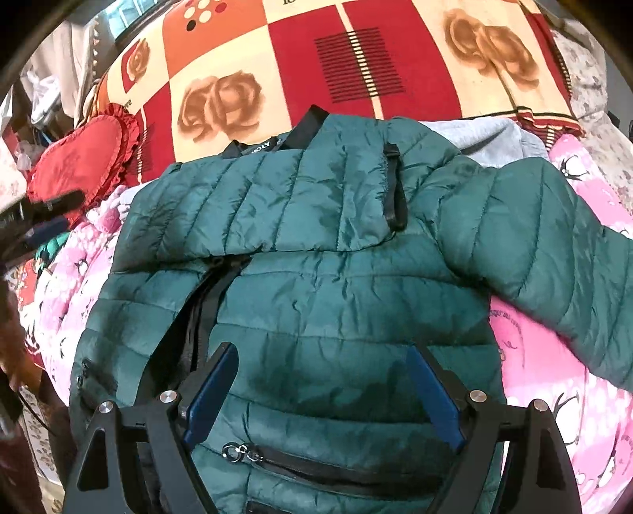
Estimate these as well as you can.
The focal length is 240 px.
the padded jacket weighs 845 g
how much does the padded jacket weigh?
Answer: The padded jacket weighs 845 g.
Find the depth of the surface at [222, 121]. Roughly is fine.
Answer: About 358 mm
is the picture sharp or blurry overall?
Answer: mostly sharp and clear
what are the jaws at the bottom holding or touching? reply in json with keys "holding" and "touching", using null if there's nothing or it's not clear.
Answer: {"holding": null, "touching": null}
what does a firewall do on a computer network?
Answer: It monitors network traffic and blocks or allows it based on security rules.
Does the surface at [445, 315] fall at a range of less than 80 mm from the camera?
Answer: No
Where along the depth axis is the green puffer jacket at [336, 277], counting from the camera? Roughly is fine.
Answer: About 177 mm
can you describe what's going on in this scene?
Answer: A dark green padded jacket is spread out on top of pink and patterned bedding, with two black gripper jaws with blue pads reaching in from the bottom. Behind it are a red, orange and cream fabric with brown roses and a frilly red cushion. Part of another dark device shows at the left edge.
